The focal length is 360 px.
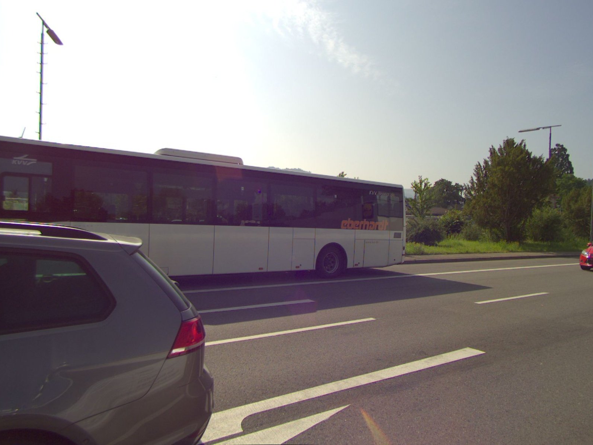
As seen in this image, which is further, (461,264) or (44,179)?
(461,264)

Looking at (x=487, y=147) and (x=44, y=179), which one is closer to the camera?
(x=44, y=179)

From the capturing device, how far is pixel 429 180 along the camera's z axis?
1380 inches

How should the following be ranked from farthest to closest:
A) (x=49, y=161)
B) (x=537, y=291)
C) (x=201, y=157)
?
(x=537, y=291), (x=201, y=157), (x=49, y=161)

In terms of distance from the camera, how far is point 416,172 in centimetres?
3476

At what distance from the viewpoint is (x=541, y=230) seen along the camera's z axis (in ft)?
109

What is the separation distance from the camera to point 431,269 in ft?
43.7

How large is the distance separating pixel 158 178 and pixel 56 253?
892 cm

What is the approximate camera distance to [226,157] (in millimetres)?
9164

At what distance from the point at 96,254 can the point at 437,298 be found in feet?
24.7

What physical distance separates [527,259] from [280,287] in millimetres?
16040

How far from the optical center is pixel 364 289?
874 centimetres

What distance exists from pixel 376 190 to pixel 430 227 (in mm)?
12876

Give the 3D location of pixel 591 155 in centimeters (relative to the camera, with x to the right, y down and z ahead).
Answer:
(2211, -482, 2864)

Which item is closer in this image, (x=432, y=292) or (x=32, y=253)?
(x=32, y=253)

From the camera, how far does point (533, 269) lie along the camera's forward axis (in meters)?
14.3

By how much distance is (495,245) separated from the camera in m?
24.2

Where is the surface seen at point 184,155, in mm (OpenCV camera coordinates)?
(-2642, -1506, 8442)

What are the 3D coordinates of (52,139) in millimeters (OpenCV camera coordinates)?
(-4806, -1567, 6952)

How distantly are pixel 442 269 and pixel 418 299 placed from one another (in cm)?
630

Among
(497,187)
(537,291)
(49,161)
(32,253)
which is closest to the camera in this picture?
(32,253)

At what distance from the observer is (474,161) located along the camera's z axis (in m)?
32.0

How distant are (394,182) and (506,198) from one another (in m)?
19.5
